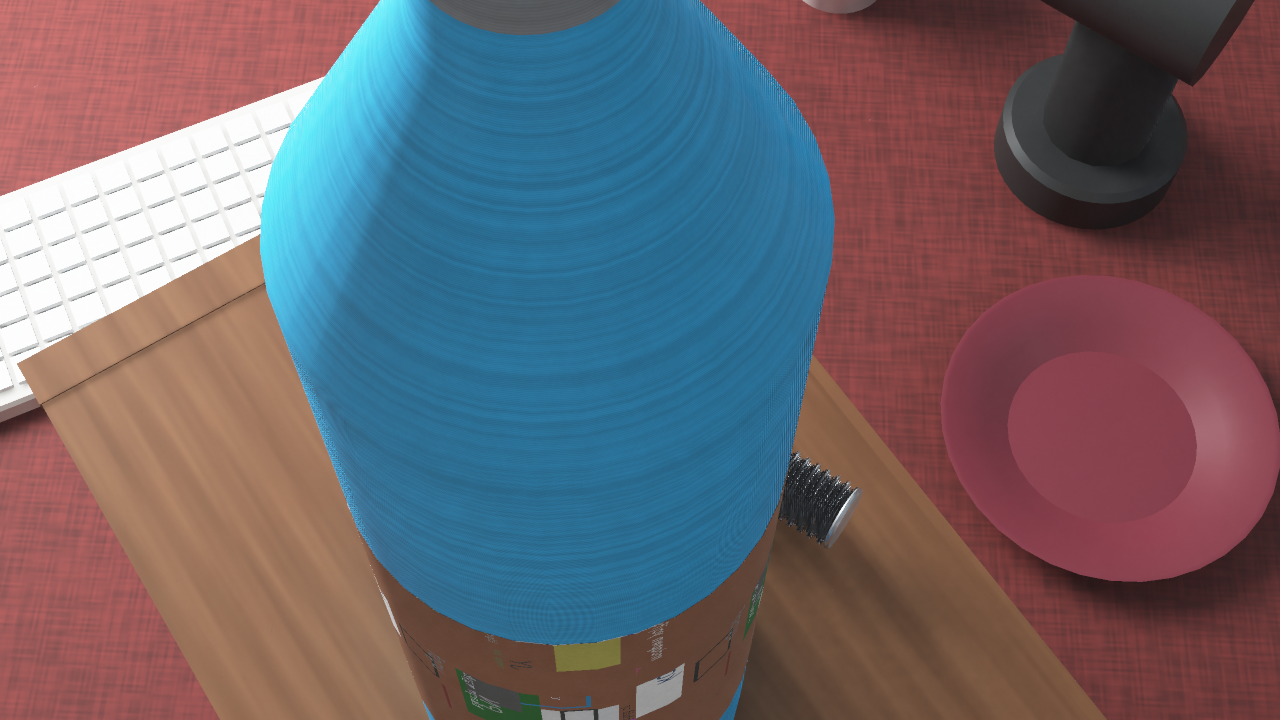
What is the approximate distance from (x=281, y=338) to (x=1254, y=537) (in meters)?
0.567

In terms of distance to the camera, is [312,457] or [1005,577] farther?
[1005,577]

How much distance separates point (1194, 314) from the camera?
0.914 metres

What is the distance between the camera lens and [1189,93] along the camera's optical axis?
39.56 inches

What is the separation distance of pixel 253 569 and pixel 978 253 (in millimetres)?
572

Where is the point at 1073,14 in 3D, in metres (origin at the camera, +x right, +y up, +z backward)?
(0.215, 0.172, -0.846)

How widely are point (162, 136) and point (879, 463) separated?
620mm

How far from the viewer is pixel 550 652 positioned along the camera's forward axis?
31.4cm

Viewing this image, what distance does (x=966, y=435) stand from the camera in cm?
88.5

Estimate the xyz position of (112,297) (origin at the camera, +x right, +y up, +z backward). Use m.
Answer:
(-0.284, 0.034, -0.917)

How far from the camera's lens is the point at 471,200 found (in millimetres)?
217

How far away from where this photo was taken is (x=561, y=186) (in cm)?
21.5

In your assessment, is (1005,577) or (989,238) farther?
(989,238)

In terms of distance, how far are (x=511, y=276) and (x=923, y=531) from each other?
0.288 metres

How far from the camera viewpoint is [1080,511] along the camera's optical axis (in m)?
0.878

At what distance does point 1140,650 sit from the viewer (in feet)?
2.785

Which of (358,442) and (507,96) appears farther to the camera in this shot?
(358,442)
